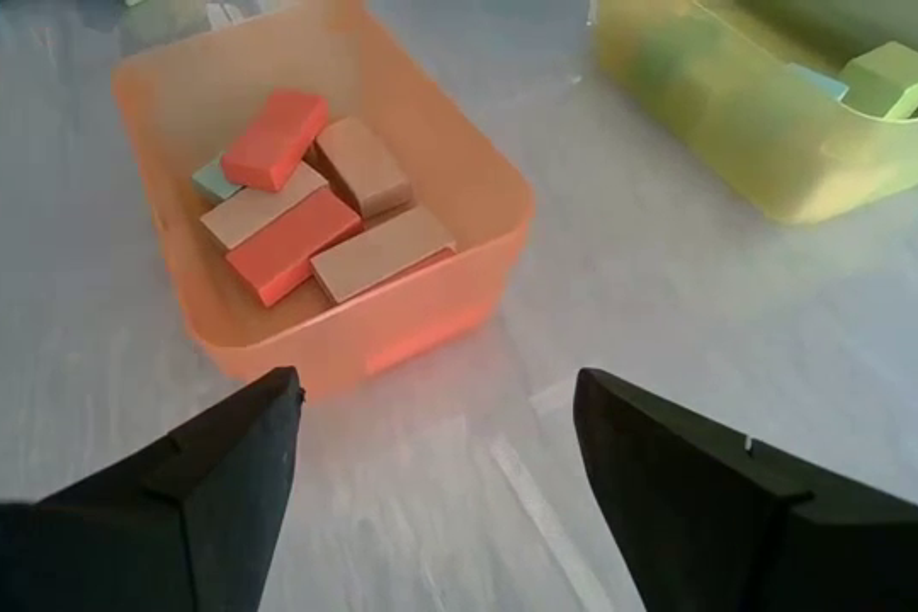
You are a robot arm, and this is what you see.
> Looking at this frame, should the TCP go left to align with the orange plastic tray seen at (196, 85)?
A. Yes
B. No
A
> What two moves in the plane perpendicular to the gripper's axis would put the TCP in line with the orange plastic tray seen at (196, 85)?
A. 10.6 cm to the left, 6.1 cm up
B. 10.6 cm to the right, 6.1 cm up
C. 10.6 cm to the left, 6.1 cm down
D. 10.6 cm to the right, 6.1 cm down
A
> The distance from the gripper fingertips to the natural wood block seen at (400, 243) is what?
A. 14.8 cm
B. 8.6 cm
A
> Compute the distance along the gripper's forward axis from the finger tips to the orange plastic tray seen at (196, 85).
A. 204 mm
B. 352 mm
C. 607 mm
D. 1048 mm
A
